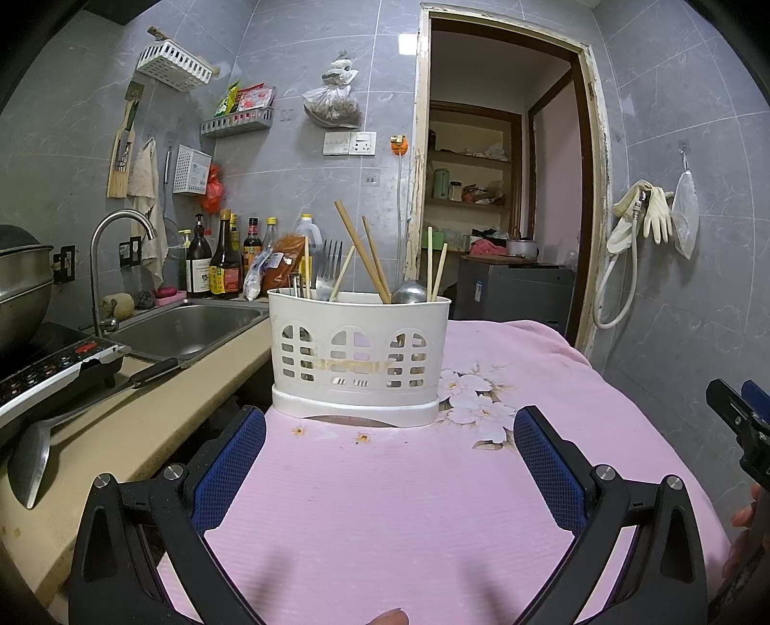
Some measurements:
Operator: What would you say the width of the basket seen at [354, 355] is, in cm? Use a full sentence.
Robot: The real width of the basket seen at [354, 355] is roughly 17.4 centimetres.
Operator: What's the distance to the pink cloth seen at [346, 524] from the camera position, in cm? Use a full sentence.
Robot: Measured from the camera, the pink cloth seen at [346, 524] is 16.8 centimetres away.
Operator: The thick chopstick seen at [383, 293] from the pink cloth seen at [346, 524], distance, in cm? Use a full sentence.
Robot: The 3D distance between the thick chopstick seen at [383, 293] and the pink cloth seen at [346, 524] comes to 21.6 centimetres.
